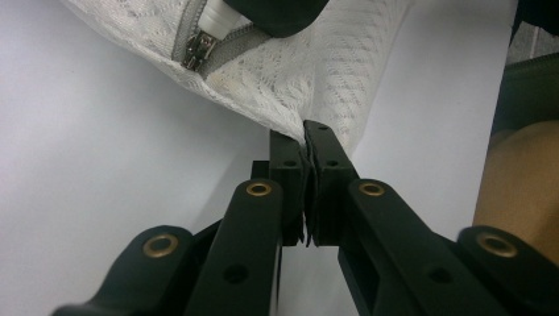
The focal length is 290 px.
### Tell me the distance from the viewpoint to the grey zipper slider at (199, 49). Use mm. A rough figure will do. Write numbers in words.
eighty-five millimetres

### What is the distance between the camera and the spot at pixel (430, 67) (mm)? A rough figure will do. Write numbers in words.
one hundred fifty millimetres

### How far does the spot at pixel (553, 113) lie from the point of view of this shot (mm)? A rough figure will do. Write numbers in words.
two hundred four millimetres

### What's the distance from my viewpoint to the spot at pixel (65, 50) (mm)? A rough figure will do. Write numbers in words.
one hundred nine millimetres

